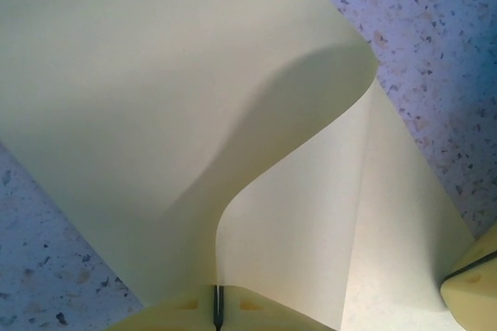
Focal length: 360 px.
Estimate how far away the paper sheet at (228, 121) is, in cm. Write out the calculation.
Actual size ≈ 9.7 cm
Edges: (90, 243), (344, 20)
Size in pixels = √((344 − 90)² + (243 − 20)²) = 338 px
Depth = focal length × actual size ÷ size in pixels = 360 × 9.7 ÷ 338 = 10.3 cm
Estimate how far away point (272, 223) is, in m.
0.104
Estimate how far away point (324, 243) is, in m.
0.107
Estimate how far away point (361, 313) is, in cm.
11.4
